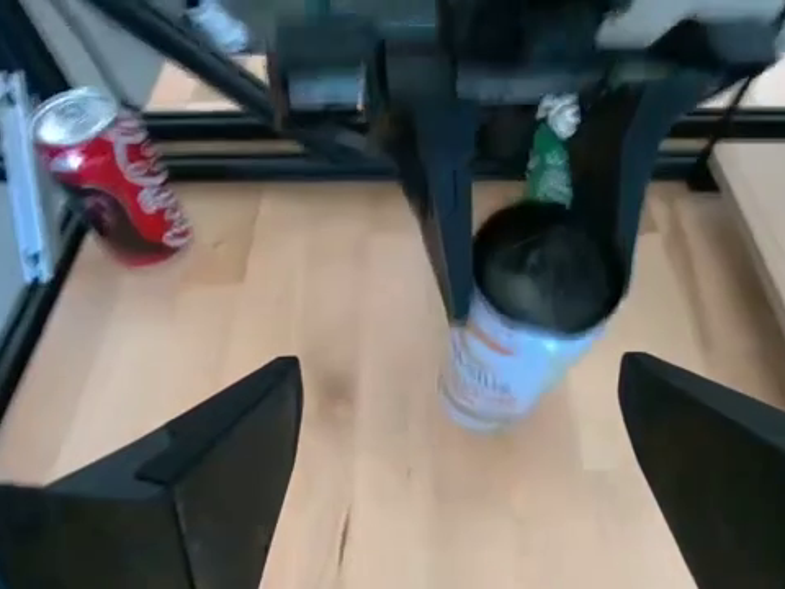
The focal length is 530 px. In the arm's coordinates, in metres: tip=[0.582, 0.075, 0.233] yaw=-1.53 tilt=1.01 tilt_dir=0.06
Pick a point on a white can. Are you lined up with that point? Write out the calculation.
White can: at (512, 359)
Going straight down, the gripper lands at: (440, 578)
Gap right in the image ~ 0.026 m
Gap up in the image ~ 0.047 m
Image right, in the arm's axes = (cos(yaw), sin(yaw)) = (cos(-1.53), sin(-1.53)) = (0.041, -0.999)
Image up, in the arm's axes = (-sin(yaw), cos(yaw)) = (0.999, 0.041)
Move = gap right * image right + gap up * image up = 0.026 * (0.041, -0.999) + 0.047 * (0.999, 0.041) = (0.048, -0.024) m
Goal = tip + move = (0.582, 0.075) + (0.048, -0.024) = (0.630, 0.051) m
Length of the move = sqrt(0.048**2 + (-0.024)**2) = 0.054 m
Lined up (within 0.02 m)? 0.054 >= 0.02, so no
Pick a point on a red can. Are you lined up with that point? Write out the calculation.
Red can: at (98, 152)
Going straight down, the gripper lands at: (440, 578)
Gap right in the image ~ -0.208 m
Gap up in the image ~ 0.220 m
Image right, in the arm's axes = (cos(yaw), sin(yaw)) = (cos(-1.53), sin(-1.53)) = (0.041, -0.999)
Image up, in the arm's axes = (-sin(yaw), cos(yaw)) = (0.999, 0.041)
Move = gap right * image right + gap up * image up = -0.208 * (0.041, -0.999) + 0.220 * (0.999, 0.041) = (0.211, 0.217) m
Goal = tip + move = (0.582, 0.075) + (0.211, 0.217) = (0.793, 0.292) m
Length of the move = sqrt(0.211**2 + 0.217**2) = 0.303 m
Lined up (within 0.02 m)? 0.303 >= 0.02, so no
